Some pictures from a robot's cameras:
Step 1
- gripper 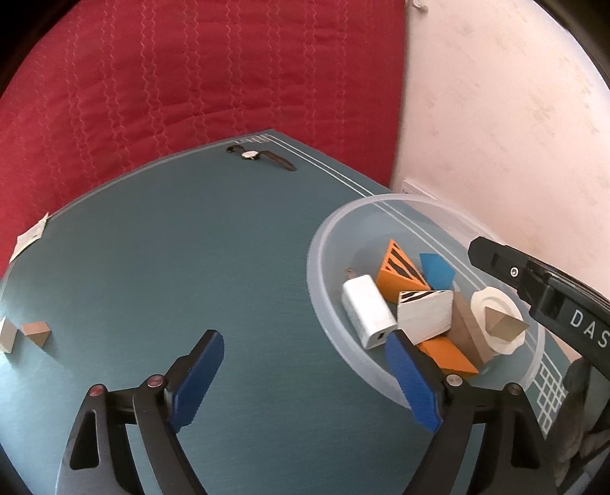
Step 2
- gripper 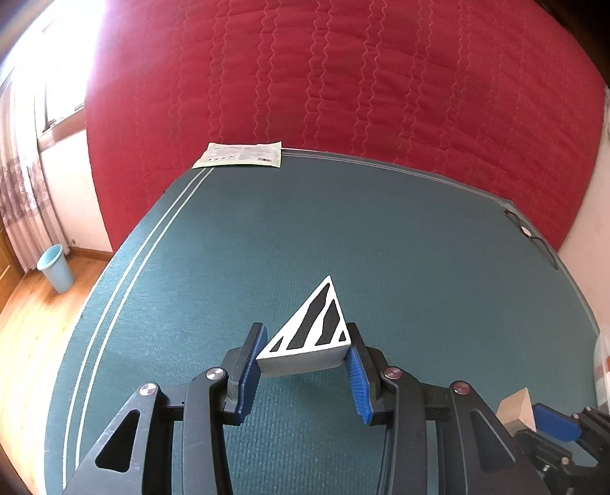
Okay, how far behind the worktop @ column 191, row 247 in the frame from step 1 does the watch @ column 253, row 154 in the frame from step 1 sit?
16.5 cm
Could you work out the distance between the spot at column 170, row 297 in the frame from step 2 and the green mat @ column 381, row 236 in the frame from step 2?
21.2 cm
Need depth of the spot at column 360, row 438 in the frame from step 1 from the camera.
11.7 cm
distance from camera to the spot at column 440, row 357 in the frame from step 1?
12.7 cm
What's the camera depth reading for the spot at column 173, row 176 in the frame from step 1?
35.5 cm
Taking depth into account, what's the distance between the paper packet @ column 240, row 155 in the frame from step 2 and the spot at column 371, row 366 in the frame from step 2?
38.7 cm
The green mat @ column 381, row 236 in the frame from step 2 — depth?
24.4 cm
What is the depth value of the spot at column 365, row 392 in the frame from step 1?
14.0 cm
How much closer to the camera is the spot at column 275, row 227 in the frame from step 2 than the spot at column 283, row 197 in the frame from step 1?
6.5 cm
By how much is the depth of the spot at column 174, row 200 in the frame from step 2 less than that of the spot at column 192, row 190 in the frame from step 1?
5.6 cm
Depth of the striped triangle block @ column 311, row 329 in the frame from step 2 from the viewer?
10.4 cm
